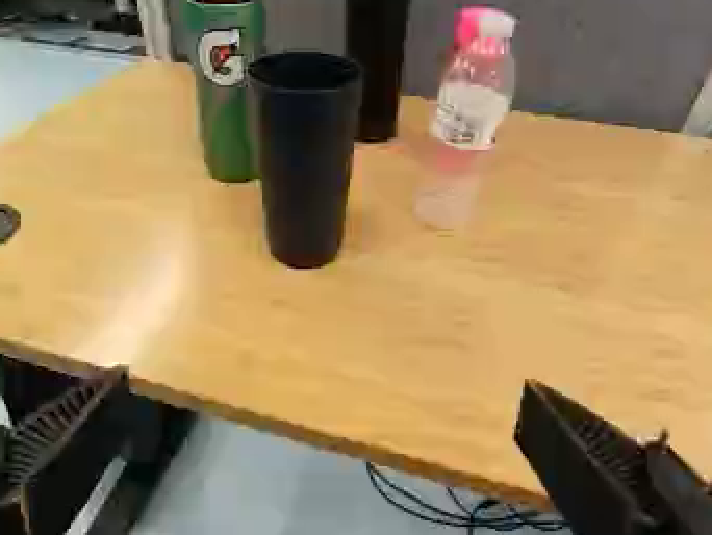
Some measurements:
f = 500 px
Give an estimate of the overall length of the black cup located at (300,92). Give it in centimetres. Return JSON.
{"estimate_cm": 18.1}
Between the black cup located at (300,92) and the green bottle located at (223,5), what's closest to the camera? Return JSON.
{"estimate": "black cup"}
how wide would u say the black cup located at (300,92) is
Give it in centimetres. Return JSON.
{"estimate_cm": 7.2}
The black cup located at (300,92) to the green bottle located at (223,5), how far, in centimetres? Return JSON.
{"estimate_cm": 17.5}
